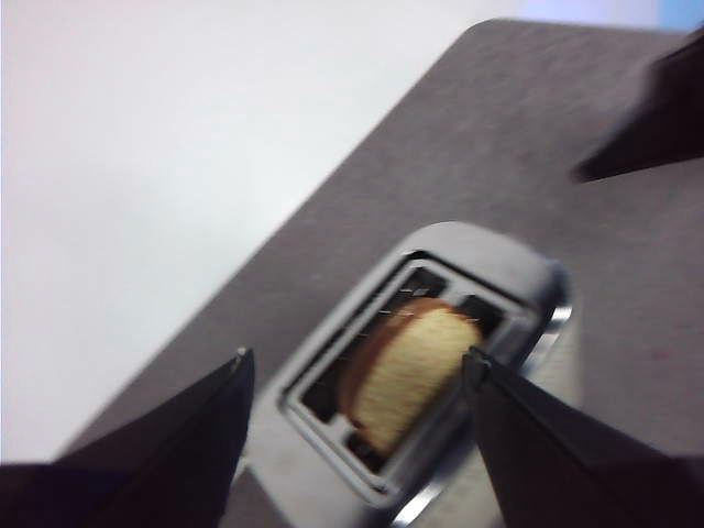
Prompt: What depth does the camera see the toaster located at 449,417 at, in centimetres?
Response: 32.4 centimetres

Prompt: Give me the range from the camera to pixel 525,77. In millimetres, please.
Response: 780 millimetres

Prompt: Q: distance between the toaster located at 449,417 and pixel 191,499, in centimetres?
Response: 25.3 centimetres

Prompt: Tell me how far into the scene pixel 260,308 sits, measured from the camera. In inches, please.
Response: 27.3 inches

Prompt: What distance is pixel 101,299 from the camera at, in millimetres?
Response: 624 millimetres

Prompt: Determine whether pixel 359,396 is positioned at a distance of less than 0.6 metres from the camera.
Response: yes

